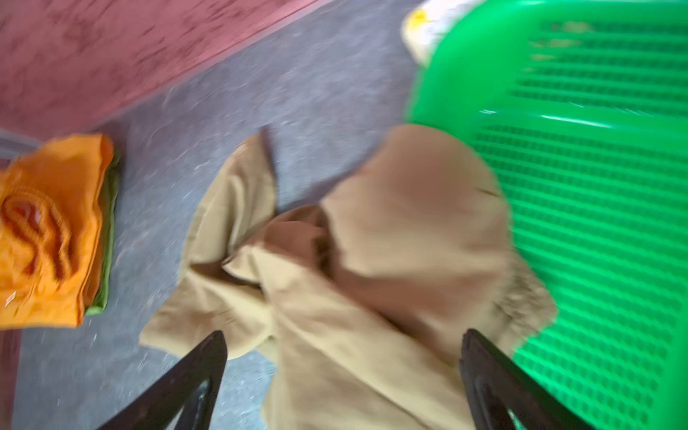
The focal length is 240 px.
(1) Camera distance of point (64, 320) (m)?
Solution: 0.38 m
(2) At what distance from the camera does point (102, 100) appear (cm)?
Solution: 50 cm
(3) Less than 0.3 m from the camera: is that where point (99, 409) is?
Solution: No
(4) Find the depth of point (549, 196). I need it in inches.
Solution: 8 in
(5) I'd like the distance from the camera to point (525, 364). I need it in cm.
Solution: 19 cm
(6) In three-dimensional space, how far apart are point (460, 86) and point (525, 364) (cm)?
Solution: 22 cm
